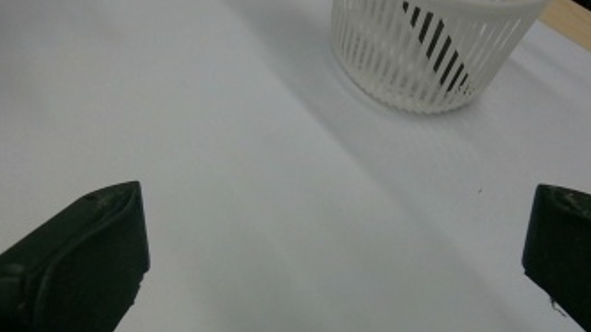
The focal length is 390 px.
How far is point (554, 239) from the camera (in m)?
0.08
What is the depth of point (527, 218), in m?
0.23
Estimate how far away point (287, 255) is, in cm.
21.4
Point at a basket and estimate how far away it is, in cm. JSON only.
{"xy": [427, 33], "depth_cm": 21.6}
